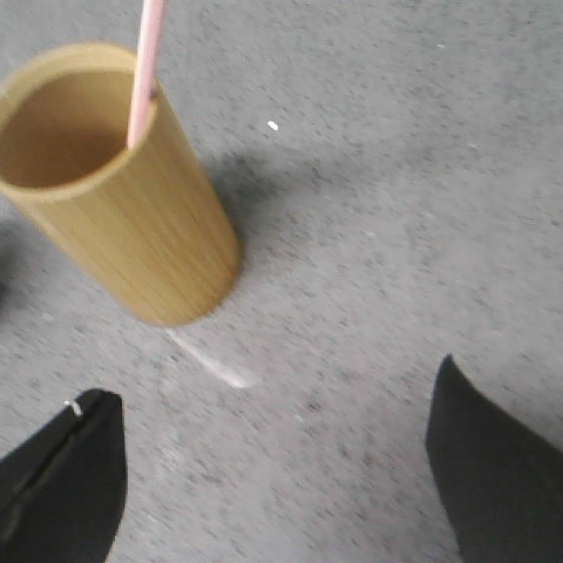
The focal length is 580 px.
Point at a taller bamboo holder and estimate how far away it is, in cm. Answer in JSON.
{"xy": [136, 214], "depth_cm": 24.0}
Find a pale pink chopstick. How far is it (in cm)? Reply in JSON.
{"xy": [149, 61], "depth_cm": 21.8}
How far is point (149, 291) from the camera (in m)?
0.292
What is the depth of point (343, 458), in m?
0.280
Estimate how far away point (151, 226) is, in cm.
25.2
